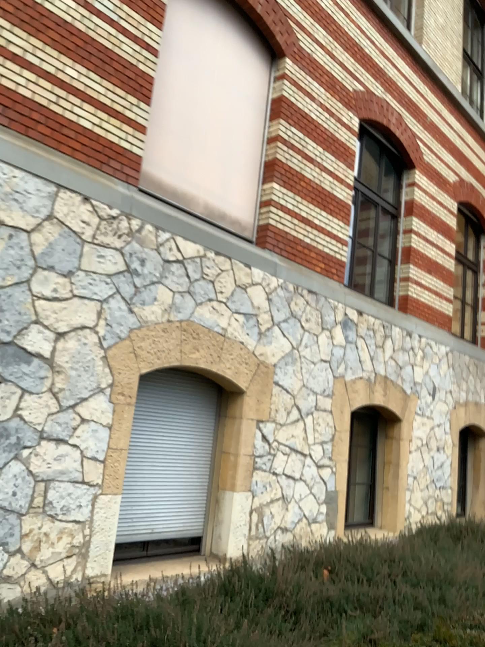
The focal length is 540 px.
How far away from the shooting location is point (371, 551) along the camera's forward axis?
442 cm

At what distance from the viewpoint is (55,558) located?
3.88 metres

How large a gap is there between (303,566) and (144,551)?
180cm

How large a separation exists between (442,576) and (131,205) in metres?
3.80

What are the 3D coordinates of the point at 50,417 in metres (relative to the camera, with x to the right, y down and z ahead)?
(-1.39, 0.73, 3.93)

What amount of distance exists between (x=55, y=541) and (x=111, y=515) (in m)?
0.51

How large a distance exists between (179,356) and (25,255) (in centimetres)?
158

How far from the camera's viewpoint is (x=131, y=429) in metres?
4.78

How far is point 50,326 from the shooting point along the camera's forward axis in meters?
3.95

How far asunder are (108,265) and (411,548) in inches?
136

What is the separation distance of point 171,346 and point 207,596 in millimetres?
2196

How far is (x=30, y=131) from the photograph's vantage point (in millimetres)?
4074

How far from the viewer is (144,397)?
4859 millimetres

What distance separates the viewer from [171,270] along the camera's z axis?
4867 mm

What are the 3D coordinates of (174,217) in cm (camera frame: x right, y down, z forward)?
(-62, -91, 495)

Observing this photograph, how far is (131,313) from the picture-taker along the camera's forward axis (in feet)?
14.9

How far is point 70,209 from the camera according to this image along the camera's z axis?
4.17 metres

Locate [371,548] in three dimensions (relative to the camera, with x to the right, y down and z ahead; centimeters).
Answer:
(108, 193, 450)
